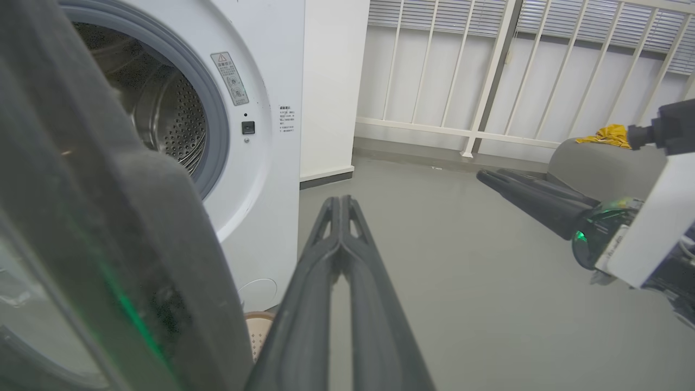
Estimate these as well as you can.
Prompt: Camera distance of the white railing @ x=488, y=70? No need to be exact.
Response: approx. 1.6m

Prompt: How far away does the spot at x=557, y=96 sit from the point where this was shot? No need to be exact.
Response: approx. 1.6m

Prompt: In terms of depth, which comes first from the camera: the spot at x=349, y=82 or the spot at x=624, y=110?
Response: the spot at x=349, y=82

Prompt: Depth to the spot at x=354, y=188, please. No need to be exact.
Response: approx. 1.4m

